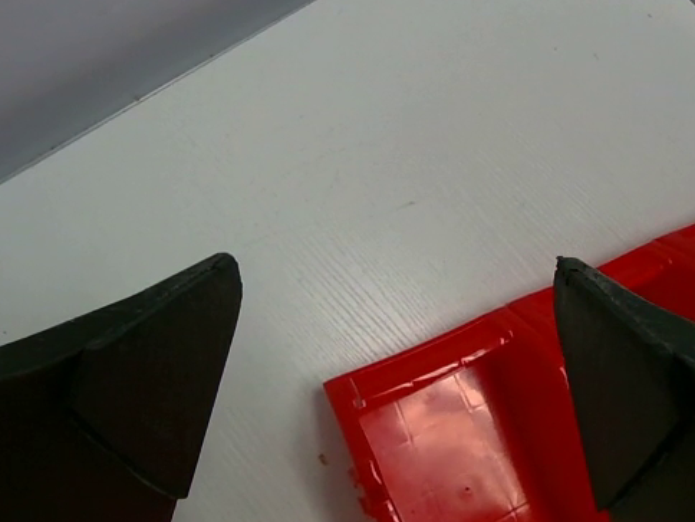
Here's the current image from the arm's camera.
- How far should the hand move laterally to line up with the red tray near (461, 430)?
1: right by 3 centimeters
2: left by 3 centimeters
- 1: right by 3 centimeters
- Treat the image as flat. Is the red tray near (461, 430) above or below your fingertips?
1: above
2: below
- 2: below
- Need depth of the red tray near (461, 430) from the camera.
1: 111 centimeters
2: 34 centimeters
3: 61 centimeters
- 2: 34 centimeters
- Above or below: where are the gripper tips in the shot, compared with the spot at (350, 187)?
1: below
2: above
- 1: below
